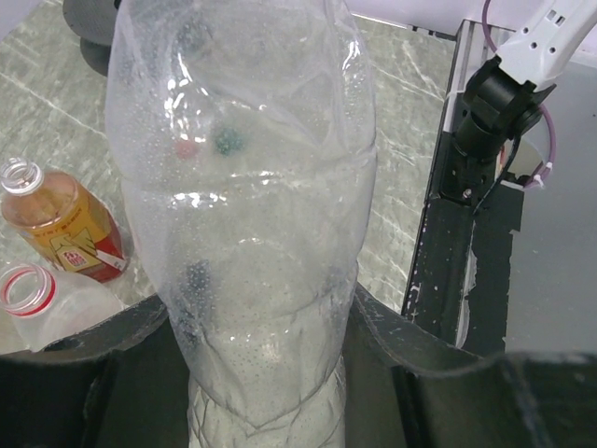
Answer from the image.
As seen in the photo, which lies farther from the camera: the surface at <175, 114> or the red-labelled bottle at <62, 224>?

The red-labelled bottle at <62, 224>

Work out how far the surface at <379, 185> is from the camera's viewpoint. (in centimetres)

55.3 cm

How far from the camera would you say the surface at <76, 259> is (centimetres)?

40.0 cm

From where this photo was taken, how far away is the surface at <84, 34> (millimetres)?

559 mm

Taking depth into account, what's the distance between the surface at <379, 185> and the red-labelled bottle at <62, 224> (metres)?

0.381 m

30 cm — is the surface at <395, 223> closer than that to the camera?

Nope

